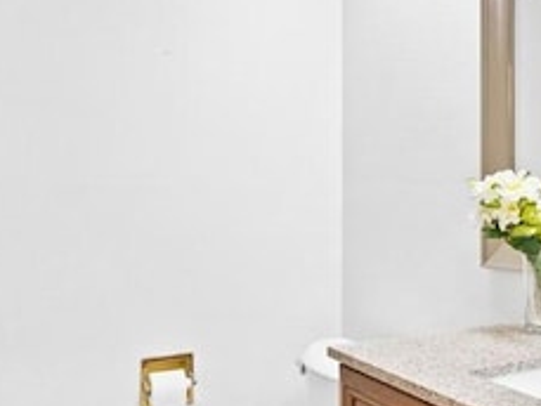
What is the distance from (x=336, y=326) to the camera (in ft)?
7.65

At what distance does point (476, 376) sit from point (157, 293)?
1164 mm

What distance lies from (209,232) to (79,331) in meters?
0.47

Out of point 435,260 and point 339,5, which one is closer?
point 435,260

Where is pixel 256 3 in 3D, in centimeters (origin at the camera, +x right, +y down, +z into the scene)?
(-4, -65, 219)

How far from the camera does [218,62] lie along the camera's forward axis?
214 centimetres

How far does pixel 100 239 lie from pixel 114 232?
0.15ft

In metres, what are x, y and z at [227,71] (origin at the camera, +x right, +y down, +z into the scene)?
(-0.13, -0.42, 2.15)

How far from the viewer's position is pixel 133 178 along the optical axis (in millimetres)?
2036

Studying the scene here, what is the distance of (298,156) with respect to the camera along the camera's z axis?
7.42 ft

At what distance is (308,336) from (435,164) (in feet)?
2.54

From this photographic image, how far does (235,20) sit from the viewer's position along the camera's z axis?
2159 mm

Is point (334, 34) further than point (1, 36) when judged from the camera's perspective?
Yes

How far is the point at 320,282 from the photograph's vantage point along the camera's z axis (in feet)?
7.56

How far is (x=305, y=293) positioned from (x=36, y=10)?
120 centimetres

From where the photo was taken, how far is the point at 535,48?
159 cm

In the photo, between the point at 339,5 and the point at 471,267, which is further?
the point at 339,5

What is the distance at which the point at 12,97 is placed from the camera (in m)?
1.89

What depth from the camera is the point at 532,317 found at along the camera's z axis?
145cm

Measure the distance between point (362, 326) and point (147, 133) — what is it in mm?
925

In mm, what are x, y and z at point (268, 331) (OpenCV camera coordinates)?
(2, 420, 2227)
